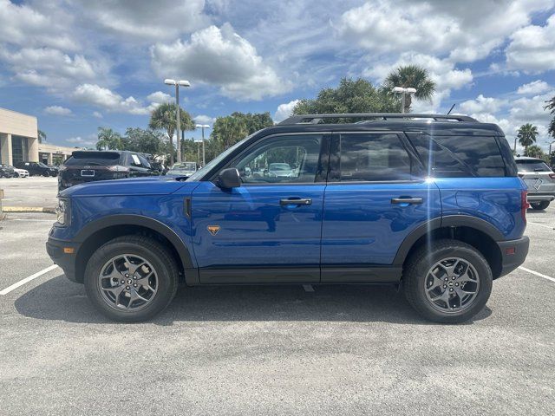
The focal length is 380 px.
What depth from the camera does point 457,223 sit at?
139 inches

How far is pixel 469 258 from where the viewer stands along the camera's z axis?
11.8 feet

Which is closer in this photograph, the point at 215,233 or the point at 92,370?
the point at 92,370

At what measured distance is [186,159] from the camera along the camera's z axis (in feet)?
224

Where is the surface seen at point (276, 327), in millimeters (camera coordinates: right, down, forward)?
(-12, 1112, 3574)

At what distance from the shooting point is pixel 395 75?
26.3 m

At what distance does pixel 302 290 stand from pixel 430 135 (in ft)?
7.31

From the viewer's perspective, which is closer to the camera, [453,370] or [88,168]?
[453,370]

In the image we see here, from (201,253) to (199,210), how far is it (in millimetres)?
406

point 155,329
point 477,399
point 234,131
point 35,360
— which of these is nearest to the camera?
point 477,399

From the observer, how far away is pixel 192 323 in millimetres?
3641

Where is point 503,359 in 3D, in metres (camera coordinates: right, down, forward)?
(1.78, 1.19, 3.01)

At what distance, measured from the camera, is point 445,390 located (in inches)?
102

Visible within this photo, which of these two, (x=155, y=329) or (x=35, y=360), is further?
(x=155, y=329)

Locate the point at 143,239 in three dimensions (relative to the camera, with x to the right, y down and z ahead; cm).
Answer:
(-126, 30, 360)

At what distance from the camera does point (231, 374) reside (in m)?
2.79

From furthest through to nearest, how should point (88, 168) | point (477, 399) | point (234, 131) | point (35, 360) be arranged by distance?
point (234, 131) > point (88, 168) > point (35, 360) > point (477, 399)

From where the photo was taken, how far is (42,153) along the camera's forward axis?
3036 inches

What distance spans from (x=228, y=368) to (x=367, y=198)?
6.10ft

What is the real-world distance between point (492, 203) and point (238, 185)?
2365 mm

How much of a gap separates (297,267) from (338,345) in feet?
2.55

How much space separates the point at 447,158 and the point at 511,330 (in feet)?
5.55

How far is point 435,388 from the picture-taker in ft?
8.61
